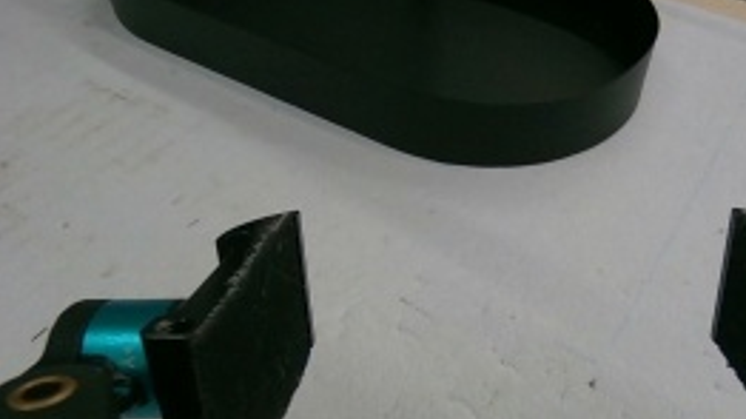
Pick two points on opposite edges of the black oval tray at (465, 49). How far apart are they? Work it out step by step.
Real size ~ 22.3 cm
Edge pixels: (175, 54), (650, 54)
Apparent size = 650 - 175 = 475 px
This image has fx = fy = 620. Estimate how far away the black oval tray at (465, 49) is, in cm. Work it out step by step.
Depth = focal length * real size / apparent size = 620 * 22.3 / 475 = 29.1 cm
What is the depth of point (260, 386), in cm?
9.0
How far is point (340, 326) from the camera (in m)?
0.195
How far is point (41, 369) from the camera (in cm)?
7.1
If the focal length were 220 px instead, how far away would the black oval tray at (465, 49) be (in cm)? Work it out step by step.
Depth = focal length * real size / apparent size = 220 * 22.3 / 475 = 10.3 cm
